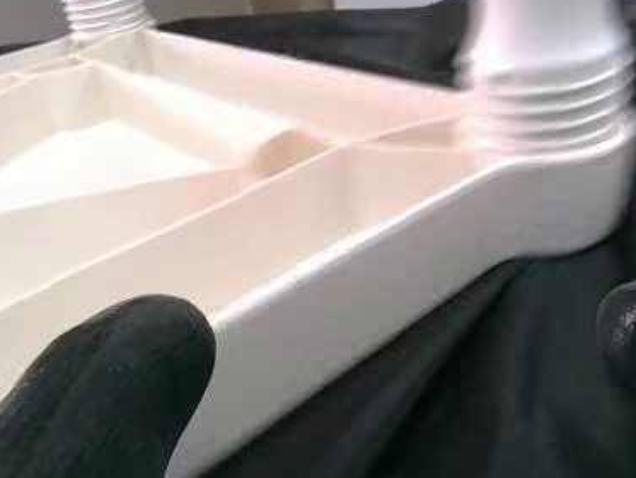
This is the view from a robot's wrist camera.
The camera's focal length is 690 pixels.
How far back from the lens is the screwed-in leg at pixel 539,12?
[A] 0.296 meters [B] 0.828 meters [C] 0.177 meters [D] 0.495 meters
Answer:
C
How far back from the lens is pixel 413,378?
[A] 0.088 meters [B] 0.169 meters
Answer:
B
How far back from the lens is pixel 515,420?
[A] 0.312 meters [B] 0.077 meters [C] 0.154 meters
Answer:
C
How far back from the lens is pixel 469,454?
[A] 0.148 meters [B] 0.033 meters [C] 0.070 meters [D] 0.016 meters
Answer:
A
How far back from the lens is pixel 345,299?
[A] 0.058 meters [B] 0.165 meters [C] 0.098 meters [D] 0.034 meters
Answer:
B
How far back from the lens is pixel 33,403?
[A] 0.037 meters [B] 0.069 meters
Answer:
B
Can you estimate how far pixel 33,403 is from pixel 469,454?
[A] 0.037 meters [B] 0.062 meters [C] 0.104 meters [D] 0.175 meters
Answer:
C
